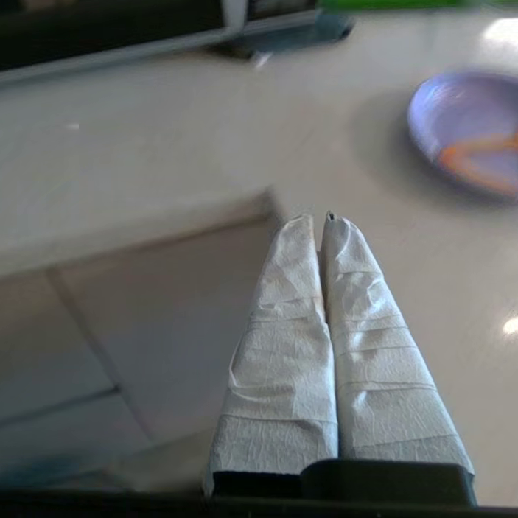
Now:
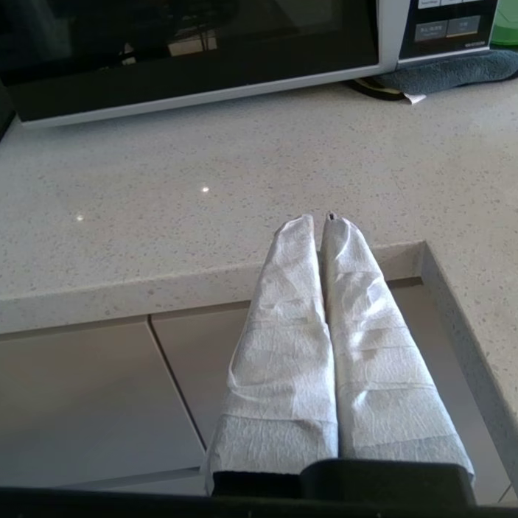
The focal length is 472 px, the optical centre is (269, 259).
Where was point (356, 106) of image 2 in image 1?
[212, 67]
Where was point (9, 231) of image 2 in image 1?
out of view
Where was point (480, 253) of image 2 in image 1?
[309, 194]
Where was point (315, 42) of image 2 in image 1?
[170, 10]
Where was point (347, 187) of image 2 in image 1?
[208, 144]
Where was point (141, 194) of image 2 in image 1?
[25, 158]
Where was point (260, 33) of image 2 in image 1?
[119, 2]
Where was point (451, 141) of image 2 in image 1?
[290, 100]
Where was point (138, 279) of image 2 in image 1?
[38, 237]
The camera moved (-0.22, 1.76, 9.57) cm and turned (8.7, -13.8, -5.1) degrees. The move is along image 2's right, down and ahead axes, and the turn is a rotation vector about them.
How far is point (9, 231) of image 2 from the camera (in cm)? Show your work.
In image 1: out of view, so can't triangulate
Depth ≈ 40.3 cm
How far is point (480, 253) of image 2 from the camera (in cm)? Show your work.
In image 1: (309, 194)
Lens distortion: small
Corrected for the turn = (309, 194) rotated by (-8.7, 13.8, 5.1) degrees = (430, 274)
Shift in x = 430 - 480 = -50 px
Pixels from centre = 430 - 269 = 161 px
Depth = (focal length × move right - pixels from centre × move ahead) / shift = (472 × (-0.22) - 161 × 9.57) / (-50) = (-103.84 - 1540.77) / (-50) = -1644.61 / (-50) = 32.9 cm
